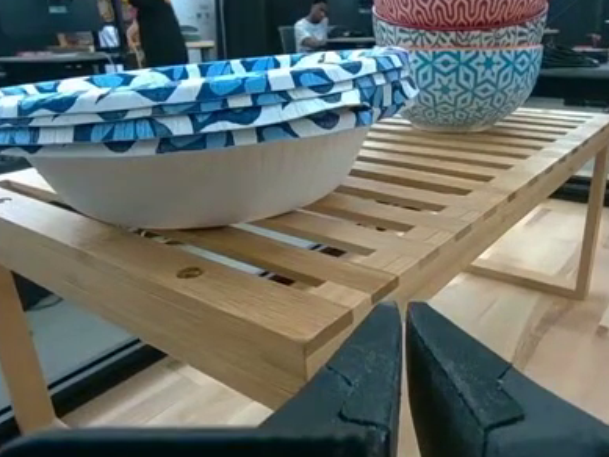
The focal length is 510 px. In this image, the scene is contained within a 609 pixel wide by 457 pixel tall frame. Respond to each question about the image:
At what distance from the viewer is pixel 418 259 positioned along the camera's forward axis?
0.528 ft

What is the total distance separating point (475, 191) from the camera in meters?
0.222

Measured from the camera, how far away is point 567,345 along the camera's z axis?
38.3 cm

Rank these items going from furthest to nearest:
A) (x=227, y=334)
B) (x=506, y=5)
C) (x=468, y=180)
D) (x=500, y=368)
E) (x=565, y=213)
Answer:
(x=565, y=213)
(x=506, y=5)
(x=468, y=180)
(x=227, y=334)
(x=500, y=368)

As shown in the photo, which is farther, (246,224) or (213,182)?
(246,224)

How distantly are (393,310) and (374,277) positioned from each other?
0.053 metres

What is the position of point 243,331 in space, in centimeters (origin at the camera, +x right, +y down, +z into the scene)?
(-1.6, 2.8, 13.8)

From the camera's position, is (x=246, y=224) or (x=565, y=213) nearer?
(x=246, y=224)

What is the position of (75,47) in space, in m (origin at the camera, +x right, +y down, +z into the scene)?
(-1.230, -0.981, 2.890)

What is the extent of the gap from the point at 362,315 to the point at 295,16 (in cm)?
527.4

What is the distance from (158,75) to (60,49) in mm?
2954

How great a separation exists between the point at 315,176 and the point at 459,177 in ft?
0.347

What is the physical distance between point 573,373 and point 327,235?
0.897 feet

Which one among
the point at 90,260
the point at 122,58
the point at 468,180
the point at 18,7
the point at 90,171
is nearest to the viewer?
the point at 90,171

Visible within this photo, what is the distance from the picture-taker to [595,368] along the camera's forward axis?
35.3 cm

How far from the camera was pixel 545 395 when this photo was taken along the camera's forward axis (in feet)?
0.206

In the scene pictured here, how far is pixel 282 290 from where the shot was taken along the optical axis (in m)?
0.148

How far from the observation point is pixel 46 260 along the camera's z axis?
21.3 cm

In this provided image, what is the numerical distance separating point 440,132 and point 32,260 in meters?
0.256

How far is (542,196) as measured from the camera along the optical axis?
25.6 centimetres

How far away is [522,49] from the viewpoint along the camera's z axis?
0.304 m

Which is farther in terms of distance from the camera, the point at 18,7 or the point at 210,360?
the point at 18,7

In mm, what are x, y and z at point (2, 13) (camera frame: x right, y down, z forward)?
(-1427, -1023, 2564)
